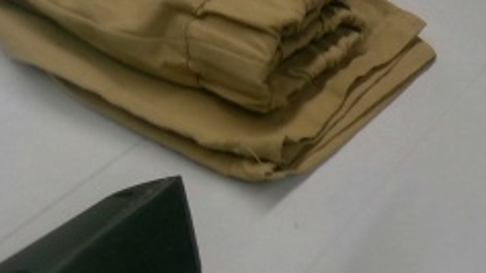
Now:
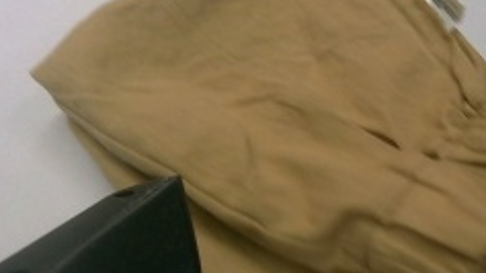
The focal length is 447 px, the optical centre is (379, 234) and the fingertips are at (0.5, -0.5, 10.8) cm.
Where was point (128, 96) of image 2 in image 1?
out of view
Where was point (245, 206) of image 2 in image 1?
[78, 6]
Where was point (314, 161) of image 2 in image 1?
out of view
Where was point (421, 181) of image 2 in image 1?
out of view
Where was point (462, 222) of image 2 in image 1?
[261, 7]
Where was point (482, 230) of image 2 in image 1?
[277, 12]
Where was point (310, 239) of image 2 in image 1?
[136, 30]
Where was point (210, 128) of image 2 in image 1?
out of view
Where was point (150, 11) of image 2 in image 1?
out of view
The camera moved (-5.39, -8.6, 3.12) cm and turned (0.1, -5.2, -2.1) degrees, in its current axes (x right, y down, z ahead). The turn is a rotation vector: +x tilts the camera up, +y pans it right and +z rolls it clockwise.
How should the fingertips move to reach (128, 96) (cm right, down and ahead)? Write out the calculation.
Match in image 1: out of view, so can't triangulate
Depth: about 17.6 cm
Right of the camera = (x - centre x) * depth / focal length = (128 - 379) * 17.6 / 447 = -9.9 cm
Down from the camera = (y - centre y) * depth / focal length = (96 - 234) * 17.6 / 447 = -5.4 cm
Offset = (right, down, depth) - fingertips = (-9.9, -5.4, 17.6) - (0.5, -0.5, 10.8) = (-10.4, -4.9, 6.8) cm
Would closing now pinch that exact spot? no
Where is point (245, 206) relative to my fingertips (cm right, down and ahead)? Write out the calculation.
Match in image 1: (78, 6)
Lens distortion: small
Corrected for the turn = (78, 6) rotated by (-0.1, 5.2, 2.1) degrees = (142, 9)
Disparity in y = 9 - 206 = -197 px
Pixels from centre = 9 - 234 = -225 px
Depth = (focal length * move down - pixels from centre * move ahead) / disparity = (447 * (-8.6) - (-225) * 3.12) / (-197) = (-3844.2 - (-702)) / (-197) = -3142.2 / (-197) = 16.0 cm
Right of the camera = (x - centre x) * depth / focal length = (245 - 379) * 16.0 / 447 = -4.8 cm
Down from the camera = (y - centre y) * depth / focal length = (206 - 234) * 16.0 / 447 = -1.0 cm
Offset = (right, down, depth) - fingertips = (-4.8, -1.0, 16.0) - (0.5, -0.5, 10.8) = (-5.3, -0.5, 5.2) cm
Would closing now pinch that exact spot? no
